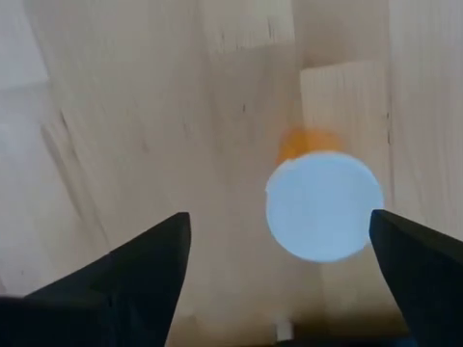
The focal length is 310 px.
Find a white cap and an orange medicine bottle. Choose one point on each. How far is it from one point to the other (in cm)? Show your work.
White cap: pixel (323, 204), depth ≈ 11.4 cm
Orange medicine bottle: pixel (309, 145), depth ≈ 17.7 cm
Gap across the image ≈ 2.8 cm
Depth gap = 17.7 - 11.4 = 6.3 cm
Straight-line distance = √(gap across the image² + depth gap²) = √(2.8² + 6.3²) = 6.9 cm
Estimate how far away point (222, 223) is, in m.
0.20
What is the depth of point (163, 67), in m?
0.17
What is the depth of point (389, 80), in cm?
16.3
